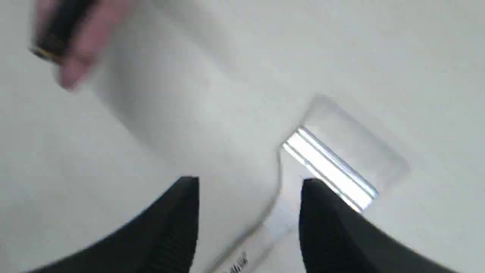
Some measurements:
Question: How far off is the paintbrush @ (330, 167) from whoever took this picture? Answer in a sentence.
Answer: Along the camera's viewing axis, the paintbrush @ (330, 167) is 31.8 cm out.

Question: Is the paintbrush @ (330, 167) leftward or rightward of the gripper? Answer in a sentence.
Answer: Relative to the gripper, the paintbrush @ (330, 167) is on the right.

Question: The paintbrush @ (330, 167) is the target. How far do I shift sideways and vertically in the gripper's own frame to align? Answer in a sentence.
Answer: To line the gripper up with the paintbrush @ (330, 167) in its own frame, it should move 7.8 cm to the right and 8.2 cm down.

